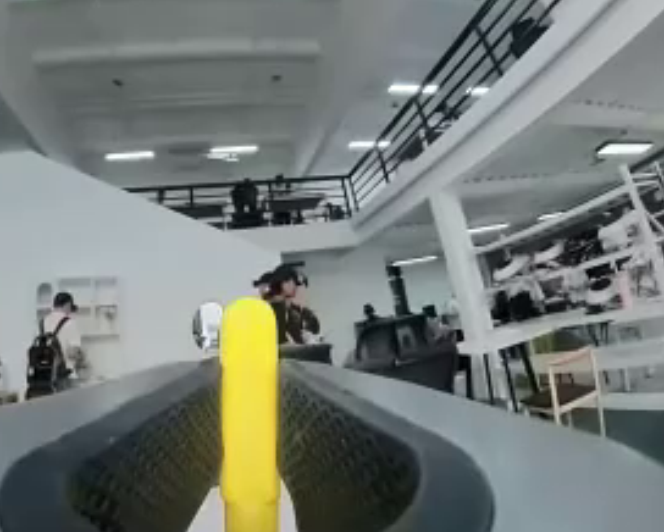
The yellow-handled screwdriver @ (250, 484) is how far from the camera?
(a) 0.28 metres (b) 0.18 metres (c) 0.11 metres (d) 0.46 metres
Answer: (c) 0.11 metres
The surface at (572, 18) is how far from the camera?
(a) 1.02 metres (b) 2.09 metres (c) 0.50 metres (d) 4.28 metres
Answer: (b) 2.09 metres
The surface at (238, 203) is how far from the camera?
(a) 6.15 metres (b) 3.92 metres
Answer: (a) 6.15 metres
The surface at (543, 45) is how far from the camera?
(a) 3.87 metres (b) 2.39 metres
Answer: (b) 2.39 metres
The surface at (472, 108) is how far from the camera?
(a) 3.26 metres (b) 6.83 metres
Answer: (a) 3.26 metres
The surface at (535, 345) is how far from the camera?
(a) 12.28 metres (b) 3.91 metres (c) 21.78 metres (d) 6.93 metres
Answer: (b) 3.91 metres
